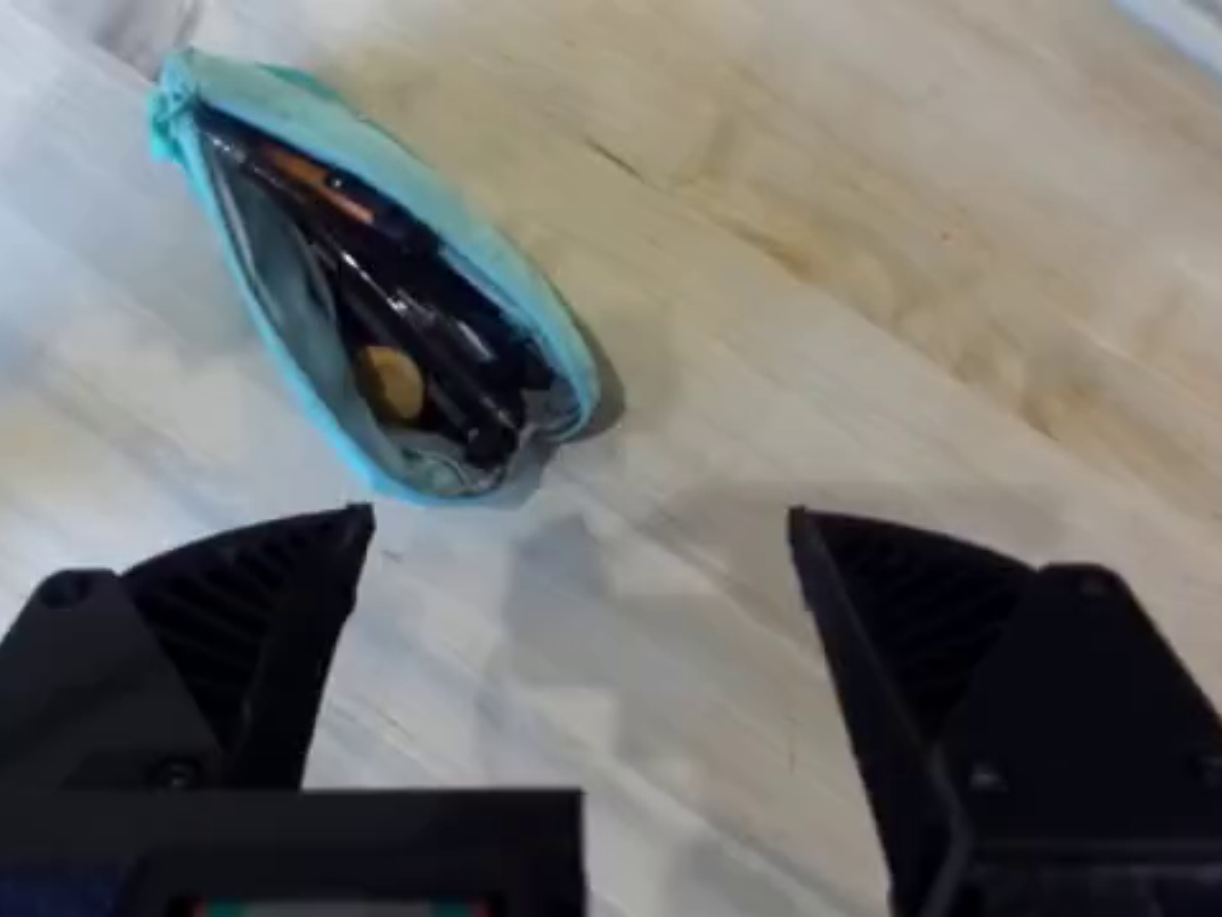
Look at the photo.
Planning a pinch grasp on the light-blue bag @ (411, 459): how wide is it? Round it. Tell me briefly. 9 cm or so.
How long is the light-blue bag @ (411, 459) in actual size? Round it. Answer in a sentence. I'd put the light-blue bag @ (411, 459) at 22 cm.
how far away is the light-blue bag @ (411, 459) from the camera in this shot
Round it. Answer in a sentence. The depth is 37 cm.
